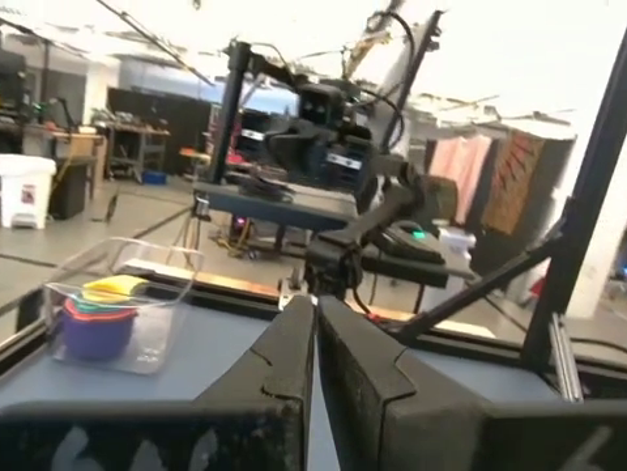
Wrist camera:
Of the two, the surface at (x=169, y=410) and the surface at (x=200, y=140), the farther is the surface at (x=200, y=140).
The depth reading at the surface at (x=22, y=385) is 41.0 cm.
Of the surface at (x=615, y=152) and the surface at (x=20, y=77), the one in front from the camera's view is the surface at (x=615, y=152).
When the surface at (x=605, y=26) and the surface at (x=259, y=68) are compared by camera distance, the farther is the surface at (x=605, y=26).
